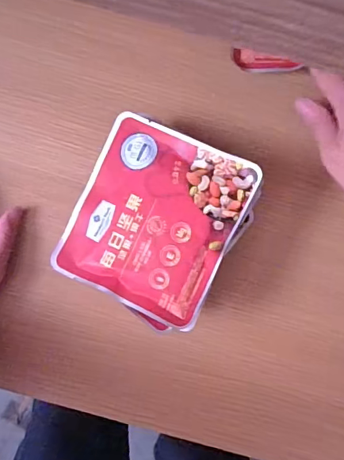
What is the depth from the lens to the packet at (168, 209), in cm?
32.3
